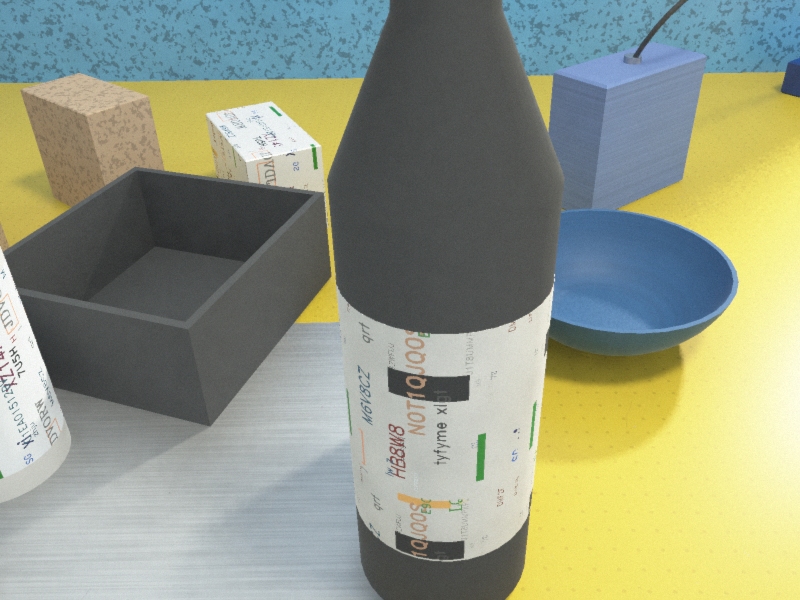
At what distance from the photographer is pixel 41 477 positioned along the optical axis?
1.259 feet

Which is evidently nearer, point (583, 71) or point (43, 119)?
point (583, 71)

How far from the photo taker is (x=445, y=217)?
210mm

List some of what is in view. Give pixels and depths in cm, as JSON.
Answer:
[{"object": "bowl", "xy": [635, 283], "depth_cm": 51.7}, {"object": "bin", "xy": [170, 273], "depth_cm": 54.8}]

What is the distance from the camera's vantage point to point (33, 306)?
412mm

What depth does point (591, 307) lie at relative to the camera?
500 millimetres

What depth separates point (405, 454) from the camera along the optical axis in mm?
264

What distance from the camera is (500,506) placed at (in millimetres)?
282

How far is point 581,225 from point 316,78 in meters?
0.521

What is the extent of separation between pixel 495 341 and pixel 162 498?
22.1 centimetres

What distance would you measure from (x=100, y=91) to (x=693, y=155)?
0.533 metres

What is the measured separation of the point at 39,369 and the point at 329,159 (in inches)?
16.09

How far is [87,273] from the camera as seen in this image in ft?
1.692

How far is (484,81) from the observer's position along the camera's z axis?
20.5cm

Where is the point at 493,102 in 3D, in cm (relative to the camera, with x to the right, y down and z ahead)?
(2.6, -5.4, 20.7)

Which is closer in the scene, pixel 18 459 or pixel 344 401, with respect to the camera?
pixel 18 459

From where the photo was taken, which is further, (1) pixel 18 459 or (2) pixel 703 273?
(2) pixel 703 273

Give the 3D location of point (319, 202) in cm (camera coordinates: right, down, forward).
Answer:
(-5.4, -6.5, 50.3)
